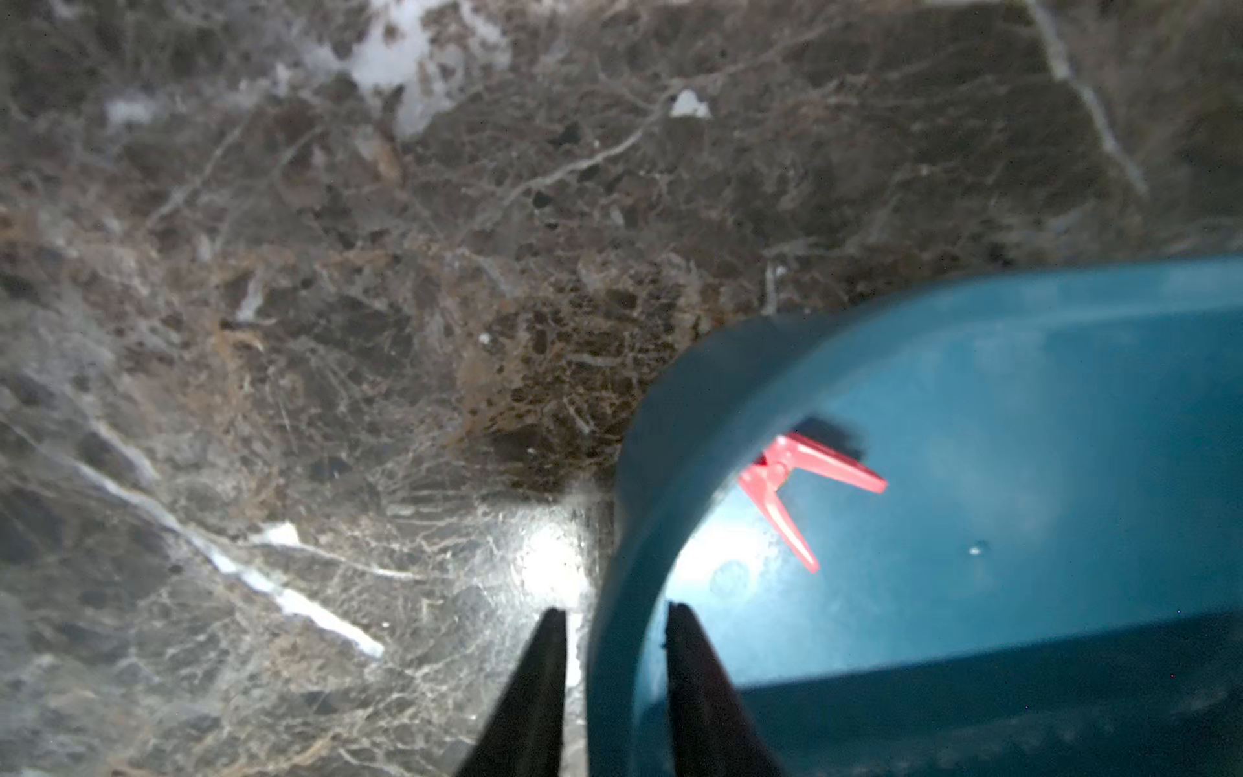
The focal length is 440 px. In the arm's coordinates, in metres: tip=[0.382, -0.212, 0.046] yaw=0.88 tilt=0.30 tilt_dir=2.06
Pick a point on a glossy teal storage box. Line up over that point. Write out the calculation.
Glossy teal storage box: at (1012, 627)
Spot straight below the gripper: (599, 548)
Gap right in the image ≈ 0.134 m
Gap up in the image ≈ -0.033 m
Image right, in the arm's axes = (cos(yaw), sin(yaw)) = (cos(0.88), sin(0.88)) = (0.637, 0.771)
Image up, in the arm's axes = (-sin(yaw), cos(yaw)) = (-0.771, 0.637)
Move = gap right * image right + gap up * image up = 0.134 * (0.637, 0.771) + (-0.033) * (-0.771, 0.637) = (0.111, 0.082) m
Goal = tip + move = (0.382, -0.212) + (0.111, 0.082) = (0.493, -0.130) m
Distance to move = sqrt(0.111^2 + 0.082^2) = 0.138 m
Already lined up (within 0.02 m)? 0.138 >= 0.02, so no
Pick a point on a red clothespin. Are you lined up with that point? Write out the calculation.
Red clothespin: at (792, 454)
Spot straight below the gripper: (599, 548)
Gap right in the image ≈ 0.047 m
Gap up in the image ≈ 0.029 m
Image right, in the arm's axes = (cos(yaw), sin(yaw)) = (cos(0.88), sin(0.88)) = (0.637, 0.771)
Image up, in the arm's axes = (-sin(yaw), cos(yaw)) = (-0.771, 0.637)
Move = gap right * image right + gap up * image up = 0.047 * (0.637, 0.771) + 0.029 * (-0.771, 0.637) = (0.008, 0.055) m
Goal = tip + move = (0.382, -0.212) + (0.008, 0.055) = (0.390, -0.157) m
Distance to move = sqrt(0.008^2 + 0.055^2) = 0.056 m
Lined up (within 0.02 m)? 0.056 >= 0.02, so no
